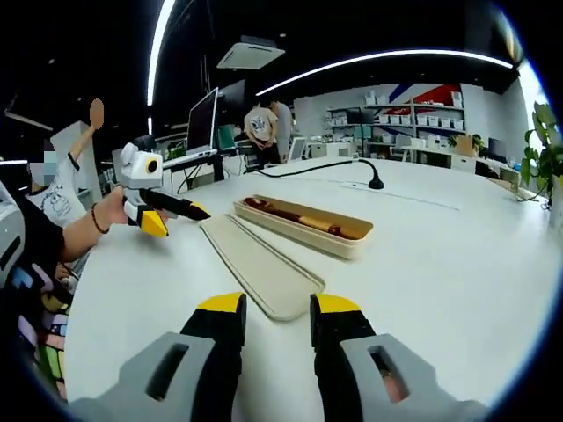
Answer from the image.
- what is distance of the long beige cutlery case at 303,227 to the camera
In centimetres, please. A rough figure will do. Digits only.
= 21
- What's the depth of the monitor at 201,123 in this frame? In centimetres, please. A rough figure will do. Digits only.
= 66
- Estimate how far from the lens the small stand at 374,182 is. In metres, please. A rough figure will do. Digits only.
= 0.37
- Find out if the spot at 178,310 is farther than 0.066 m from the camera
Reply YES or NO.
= YES
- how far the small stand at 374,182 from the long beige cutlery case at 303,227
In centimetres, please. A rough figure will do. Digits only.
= 26
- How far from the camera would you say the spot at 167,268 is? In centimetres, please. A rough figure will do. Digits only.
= 19
